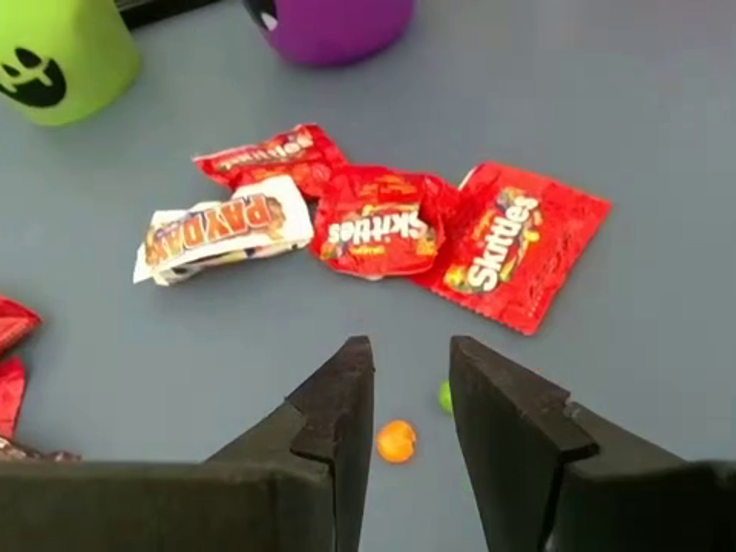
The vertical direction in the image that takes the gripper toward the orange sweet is down.
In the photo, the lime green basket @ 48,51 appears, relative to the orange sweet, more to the left.
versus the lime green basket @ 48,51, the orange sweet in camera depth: closer
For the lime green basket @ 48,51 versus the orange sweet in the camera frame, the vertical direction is up.
